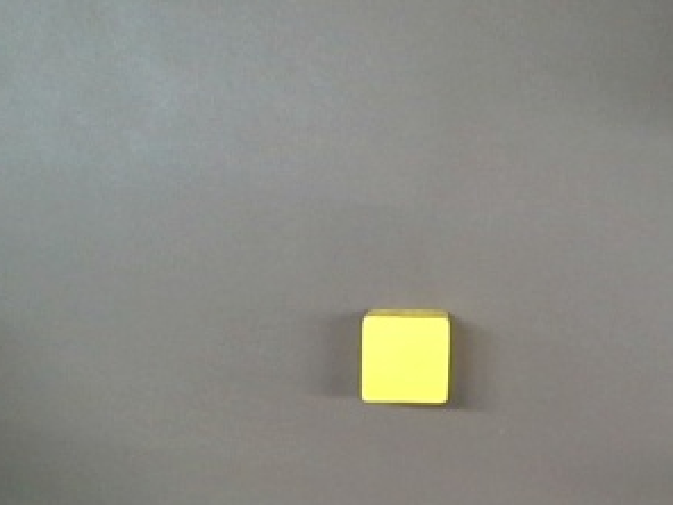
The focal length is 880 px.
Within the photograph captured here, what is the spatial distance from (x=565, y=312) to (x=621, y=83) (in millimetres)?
140

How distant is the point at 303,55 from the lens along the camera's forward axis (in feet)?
1.78

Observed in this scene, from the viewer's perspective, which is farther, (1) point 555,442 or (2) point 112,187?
(2) point 112,187

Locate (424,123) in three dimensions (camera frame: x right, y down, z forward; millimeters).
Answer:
(53, -76, 534)

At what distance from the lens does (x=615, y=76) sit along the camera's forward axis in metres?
0.52

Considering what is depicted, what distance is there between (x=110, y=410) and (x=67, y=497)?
0.214ft

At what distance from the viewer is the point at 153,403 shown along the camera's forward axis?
56.6 cm

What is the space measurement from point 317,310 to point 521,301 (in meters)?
0.13

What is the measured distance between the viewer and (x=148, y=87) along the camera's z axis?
0.56 metres

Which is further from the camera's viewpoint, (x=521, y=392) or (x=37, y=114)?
(x=37, y=114)

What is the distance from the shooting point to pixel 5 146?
57.5cm

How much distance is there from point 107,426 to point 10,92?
0.698ft

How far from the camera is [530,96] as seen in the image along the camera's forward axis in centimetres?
52.4

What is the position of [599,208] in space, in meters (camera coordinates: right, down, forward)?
(0.158, -0.027, 0.519)

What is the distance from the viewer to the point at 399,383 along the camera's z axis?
19.39 inches

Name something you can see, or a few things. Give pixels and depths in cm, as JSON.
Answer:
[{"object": "block", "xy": [408, 358], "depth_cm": 49.2}]

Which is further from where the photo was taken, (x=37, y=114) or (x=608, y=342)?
(x=37, y=114)

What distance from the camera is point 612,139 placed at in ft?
1.70
